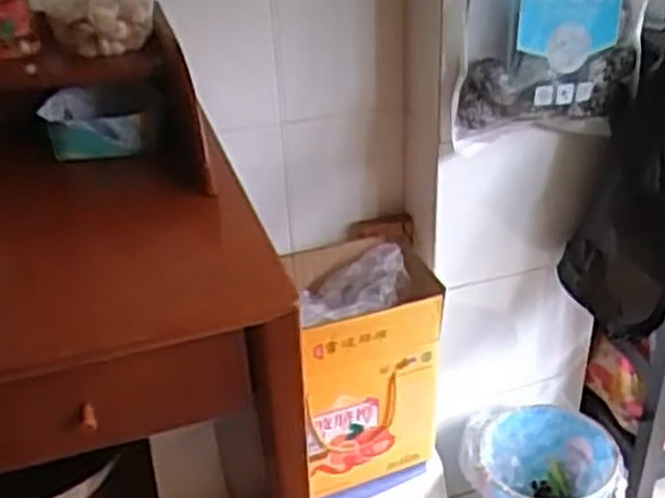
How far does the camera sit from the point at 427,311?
3.884 ft

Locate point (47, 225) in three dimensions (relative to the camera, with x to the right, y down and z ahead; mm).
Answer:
(-325, -25, 1049)

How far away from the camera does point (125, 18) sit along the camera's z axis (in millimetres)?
970

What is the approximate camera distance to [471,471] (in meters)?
1.35

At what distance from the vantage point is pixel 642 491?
147.6cm

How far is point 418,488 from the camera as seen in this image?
4.423 feet

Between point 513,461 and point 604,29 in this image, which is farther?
point 513,461

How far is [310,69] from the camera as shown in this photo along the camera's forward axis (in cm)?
121.8

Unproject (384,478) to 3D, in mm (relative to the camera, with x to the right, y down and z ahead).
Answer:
(80, 354, 1321)

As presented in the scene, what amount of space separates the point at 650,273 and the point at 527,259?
0.22 m

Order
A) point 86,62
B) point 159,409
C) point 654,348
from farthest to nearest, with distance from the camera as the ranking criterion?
point 654,348 > point 86,62 > point 159,409

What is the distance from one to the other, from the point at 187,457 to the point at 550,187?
2.574ft

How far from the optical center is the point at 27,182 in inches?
41.56

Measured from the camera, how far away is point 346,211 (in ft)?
4.44

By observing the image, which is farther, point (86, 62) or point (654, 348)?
point (654, 348)

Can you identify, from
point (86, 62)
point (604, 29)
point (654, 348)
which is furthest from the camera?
point (654, 348)

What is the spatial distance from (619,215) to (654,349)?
0.855 feet

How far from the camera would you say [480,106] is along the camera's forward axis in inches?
44.96

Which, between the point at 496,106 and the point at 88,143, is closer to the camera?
the point at 88,143

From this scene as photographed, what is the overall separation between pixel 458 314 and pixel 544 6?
0.54 m

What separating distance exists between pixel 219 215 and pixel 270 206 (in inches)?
14.40

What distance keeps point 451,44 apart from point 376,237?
12.22 inches

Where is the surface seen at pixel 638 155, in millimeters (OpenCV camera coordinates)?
(436, -135, 1209)
